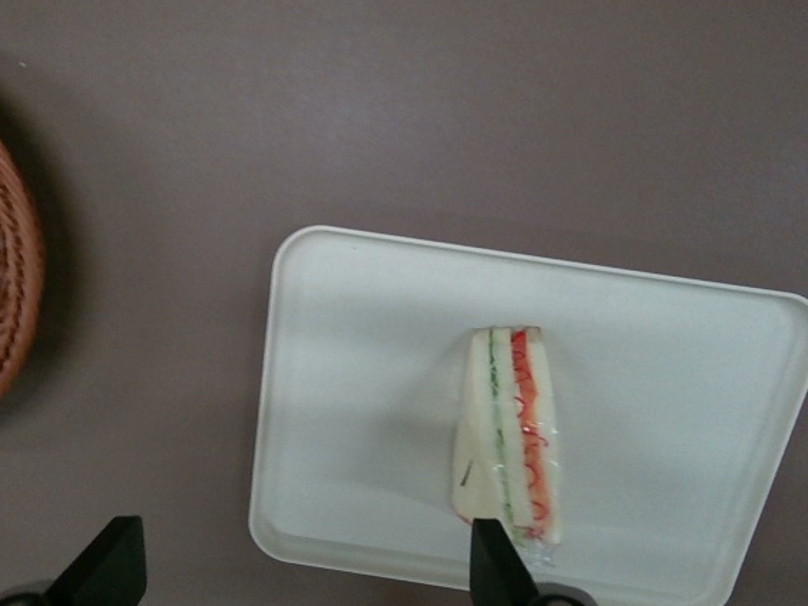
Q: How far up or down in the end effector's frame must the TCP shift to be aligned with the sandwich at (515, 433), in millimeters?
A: Go 32 millimeters down.
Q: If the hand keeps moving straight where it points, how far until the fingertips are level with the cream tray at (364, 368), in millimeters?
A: The cream tray at (364, 368): 247 millimeters.
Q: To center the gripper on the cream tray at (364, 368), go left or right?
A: My answer: right.
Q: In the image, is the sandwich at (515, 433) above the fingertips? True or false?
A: True.
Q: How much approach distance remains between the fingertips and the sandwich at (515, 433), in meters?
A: Close to 0.18 meters.
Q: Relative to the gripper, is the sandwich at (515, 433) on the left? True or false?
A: false
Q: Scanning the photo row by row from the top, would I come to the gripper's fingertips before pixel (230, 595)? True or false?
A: True.
